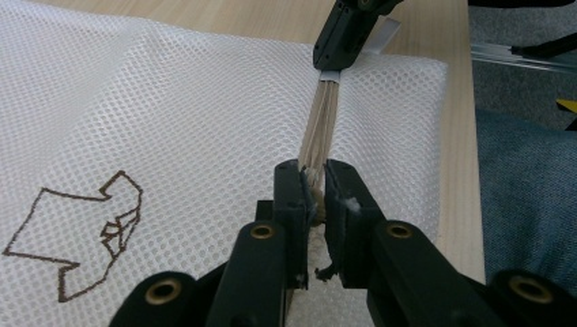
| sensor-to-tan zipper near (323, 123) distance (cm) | 17.3 |
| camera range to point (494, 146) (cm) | 21.2 |
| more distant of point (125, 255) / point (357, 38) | point (357, 38) |
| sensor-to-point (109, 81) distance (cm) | 19.5 |
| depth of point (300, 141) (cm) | 16.8 |
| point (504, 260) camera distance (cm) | 19.7 |
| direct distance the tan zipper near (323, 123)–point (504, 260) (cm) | 15.6 |
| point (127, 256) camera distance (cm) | 13.6 |
